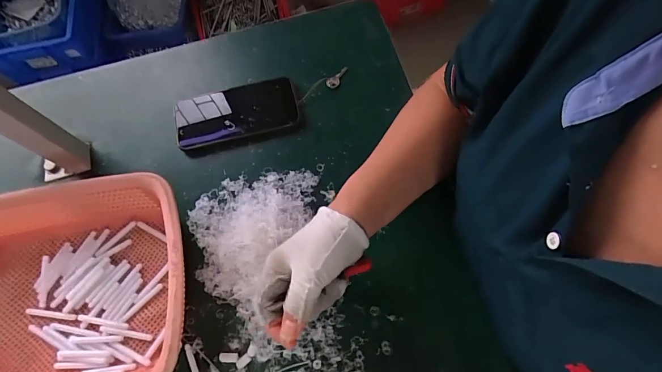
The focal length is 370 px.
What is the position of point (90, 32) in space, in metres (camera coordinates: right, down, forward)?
(-0.711, -0.453, 1.095)

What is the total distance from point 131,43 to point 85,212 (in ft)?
3.178

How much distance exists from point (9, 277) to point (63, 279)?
64 mm

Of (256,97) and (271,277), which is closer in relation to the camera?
(271,277)

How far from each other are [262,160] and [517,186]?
0.997 feet

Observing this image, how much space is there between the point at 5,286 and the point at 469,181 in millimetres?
524

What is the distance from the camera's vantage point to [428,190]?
0.417 m

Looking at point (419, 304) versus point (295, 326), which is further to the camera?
point (419, 304)

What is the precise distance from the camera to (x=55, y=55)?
108.4 cm

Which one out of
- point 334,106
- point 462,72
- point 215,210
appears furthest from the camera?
point 334,106

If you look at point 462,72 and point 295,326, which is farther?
point 462,72

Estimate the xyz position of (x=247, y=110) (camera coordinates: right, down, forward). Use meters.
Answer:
(-0.109, -0.097, 0.481)

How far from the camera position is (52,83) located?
511 mm

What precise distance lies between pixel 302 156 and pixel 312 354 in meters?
0.228

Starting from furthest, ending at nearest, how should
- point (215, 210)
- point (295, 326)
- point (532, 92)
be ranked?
point (215, 210), point (295, 326), point (532, 92)

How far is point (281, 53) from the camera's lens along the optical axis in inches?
20.37

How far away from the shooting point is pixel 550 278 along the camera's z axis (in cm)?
24.2

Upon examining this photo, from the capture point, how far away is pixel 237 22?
1.269 meters

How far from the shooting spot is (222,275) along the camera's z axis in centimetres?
40.8

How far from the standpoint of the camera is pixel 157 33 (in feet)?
3.930

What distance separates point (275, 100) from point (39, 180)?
0.318m

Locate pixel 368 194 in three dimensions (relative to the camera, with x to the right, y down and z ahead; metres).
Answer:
(0.036, 0.008, 0.349)

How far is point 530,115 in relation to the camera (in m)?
0.259
